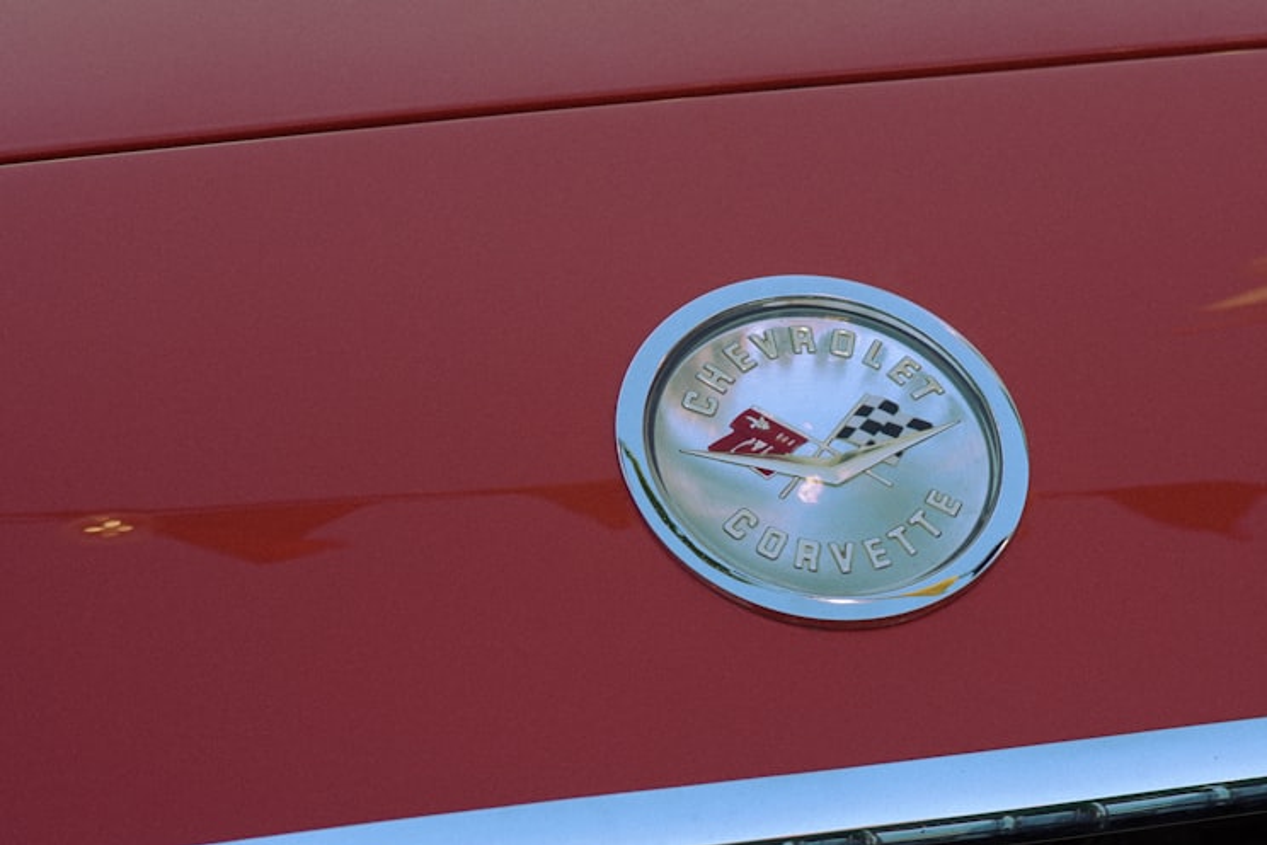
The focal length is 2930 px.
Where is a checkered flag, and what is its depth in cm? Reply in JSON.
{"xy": [877, 425], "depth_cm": 74.5}
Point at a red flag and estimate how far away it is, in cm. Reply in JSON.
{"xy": [758, 436], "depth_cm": 73.9}
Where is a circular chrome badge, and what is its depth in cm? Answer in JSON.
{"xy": [823, 447], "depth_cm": 74.0}
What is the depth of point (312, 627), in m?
0.70
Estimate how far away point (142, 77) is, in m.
0.79
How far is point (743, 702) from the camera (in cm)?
70.9
